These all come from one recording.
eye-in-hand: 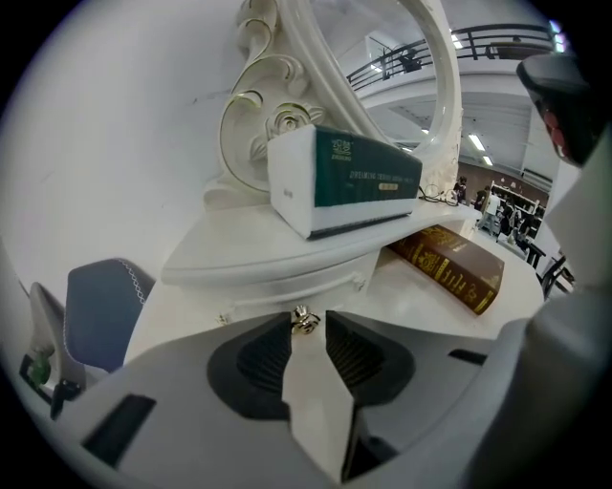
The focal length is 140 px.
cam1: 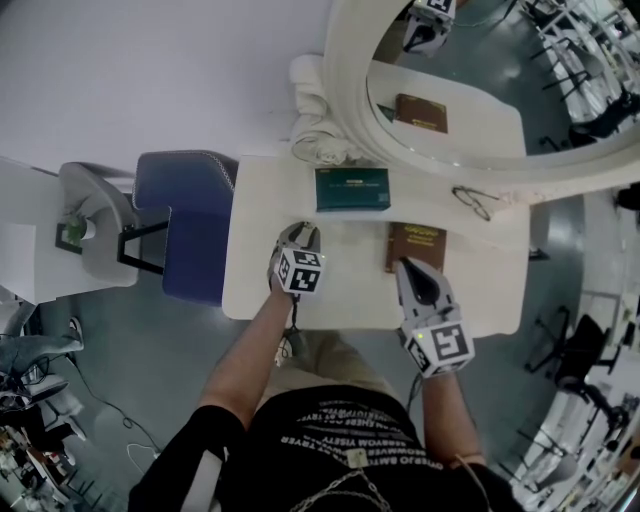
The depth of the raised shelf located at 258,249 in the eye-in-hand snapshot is 3.9 inches.
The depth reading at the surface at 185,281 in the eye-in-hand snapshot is 2.9 inches.
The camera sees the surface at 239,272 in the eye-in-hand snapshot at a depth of 3.2 inches.
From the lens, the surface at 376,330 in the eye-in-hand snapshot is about 2.4 inches away.
